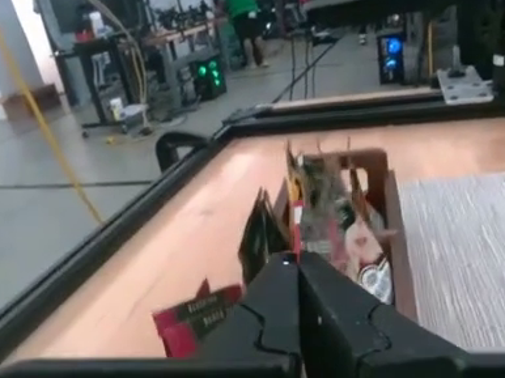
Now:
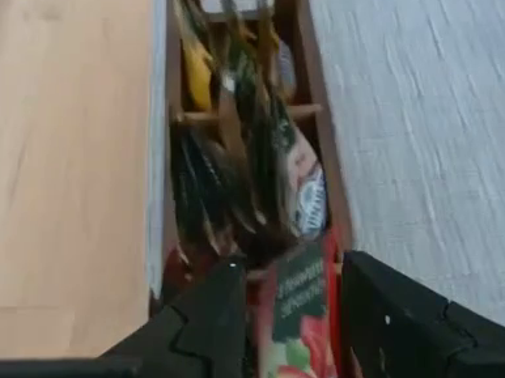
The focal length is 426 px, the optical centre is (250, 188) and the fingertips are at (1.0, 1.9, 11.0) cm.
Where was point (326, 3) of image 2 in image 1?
[424, 203]
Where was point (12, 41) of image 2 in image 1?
[174, 225]
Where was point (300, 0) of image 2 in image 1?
[387, 180]
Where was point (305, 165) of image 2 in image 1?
[368, 250]
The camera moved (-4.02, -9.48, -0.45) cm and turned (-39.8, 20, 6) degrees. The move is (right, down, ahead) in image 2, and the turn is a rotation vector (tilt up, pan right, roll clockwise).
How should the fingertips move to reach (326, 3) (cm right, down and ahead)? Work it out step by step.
In image 1: (424, 203)
Lens distortion: small
Corrected for the turn = (424, 203) rotated by (39.8, -20, -6) degrees = (267, -146)
Parallax in y = -146 - 3 = -149 px
Pixels from centre = -146 - 188 = -334 px
Depth = (focal length × move down - pixels from centre × move ahead) / parallax = (426 × (-9.48) - (-334) × (-0.45)) / (-149) = (-4038.48 - 150.3) / (-149) = -4188.78 / (-149) = 28.1 cm
Right of the camera ≈ 5.0 cm
Down from the camera ≈ -12.4 cm
Offset = (right, down, depth) - fingertips = (5.0, -12.4, 28.1) - (1.0, 1.9, 11.0) = (4.0, -14.3, 17.1) cm
If I closed now, would that point be between the fingertips? no
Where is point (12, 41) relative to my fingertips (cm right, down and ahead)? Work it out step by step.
In image 1: (174, 225)
Lens distortion: small
Corrected for the turn = (174, 225) rotated by (39.8, -20, -6) degrees = (-57, -111)
Parallax in y = -111 - 41 = -152 px
Pixels from centre = -111 - 188 = -299 px
Depth = (focal length × move down - pixels from centre × move ahead) / parallax = (426 × (-9.48) - (-299) × (-0.45)) / (-152) = (-4038.48 - 134.55) / (-152) = -4173.03 / (-152) = 27.5 cm
Right of the camera ≈ -15.6 cm
Down from the camera ≈ -9.7 cm
Offset = (right, down, depth) - fingertips = (-15.6, -9.7, 27.5) - (1.0, 1.9, 11.0) = (-16.6, -11.6, 16.5) cm
If I closed now, would that point be between the fingertips? no
